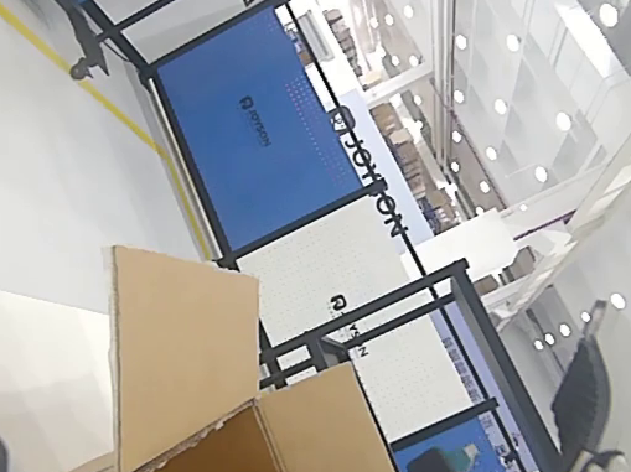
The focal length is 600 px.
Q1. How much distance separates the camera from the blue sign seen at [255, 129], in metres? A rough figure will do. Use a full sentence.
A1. The distance from the camera to the blue sign seen at [255, 129] is 3.65 metres.

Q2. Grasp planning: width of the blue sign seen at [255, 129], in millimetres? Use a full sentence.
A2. The real-world width of the blue sign seen at [255, 129] is close to 857 millimetres.

